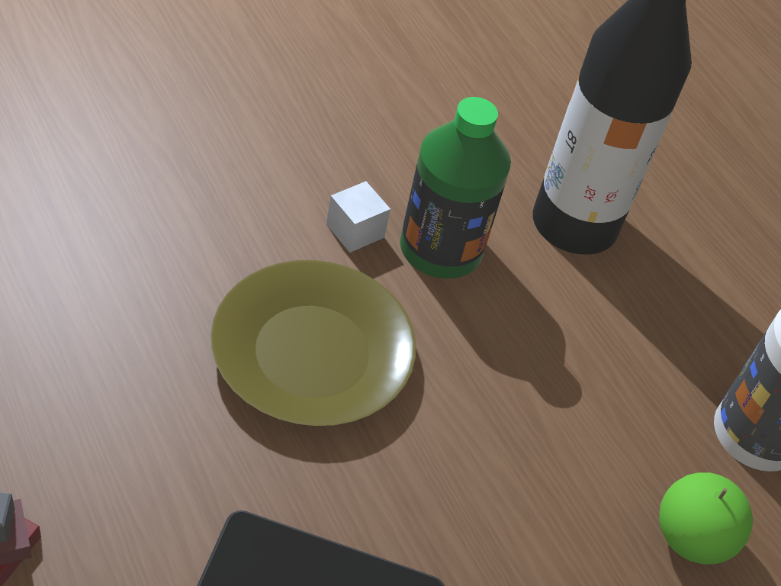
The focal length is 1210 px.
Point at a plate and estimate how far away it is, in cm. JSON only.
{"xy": [313, 342], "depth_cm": 90.7}
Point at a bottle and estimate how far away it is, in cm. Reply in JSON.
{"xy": [455, 192], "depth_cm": 89.5}
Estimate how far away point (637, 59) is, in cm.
85.9
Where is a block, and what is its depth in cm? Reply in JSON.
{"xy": [358, 216], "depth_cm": 95.3}
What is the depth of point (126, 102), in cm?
104.6
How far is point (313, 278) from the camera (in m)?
0.934
